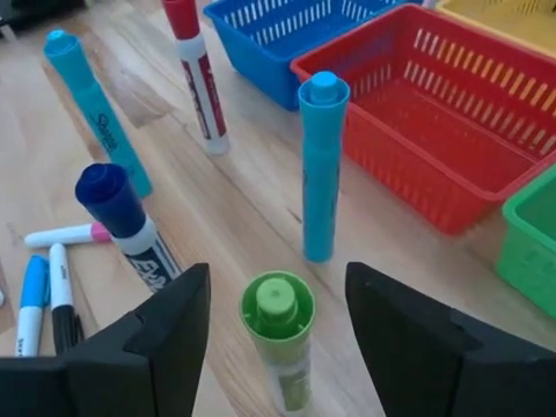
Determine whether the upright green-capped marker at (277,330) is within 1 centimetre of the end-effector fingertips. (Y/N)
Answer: N.
